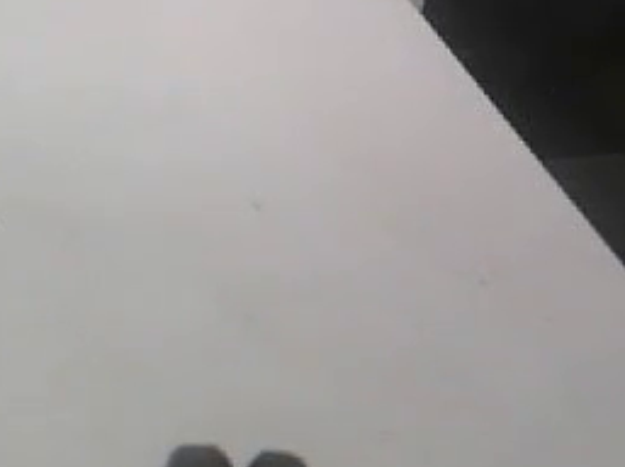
### Please tell me the depth of point (468, 385) as seen from the camera.
Options: 14.9 cm | 64.9 cm | 31.1 cm | 135.2 cm
31.1 cm

### Please estimate how far point (434, 339) lies from point (531, 375).
Options: 1.4 cm | 2.7 cm
2.7 cm

### Compare the depth of point (207, 142) and point (531, 375). Which is farther?
Options: point (207, 142) | point (531, 375)
point (207, 142)

### Does point (434, 339) appear deeper in the image than point (15, 176)?
Options: Yes | No
No

### What's the as-the-crow-flies distance from point (594, 448) to point (96, 383)?
Options: 20.3 cm | 12.4 cm
12.4 cm

### So how far away from us is point (594, 448) in this picture?
Options: 6.4 cm | 63.5 cm | 13.7 cm | 29.5 cm
29.5 cm

### What's the distance from my viewpoint to point (96, 383)?
Options: 30.2 cm | 57.4 cm
30.2 cm

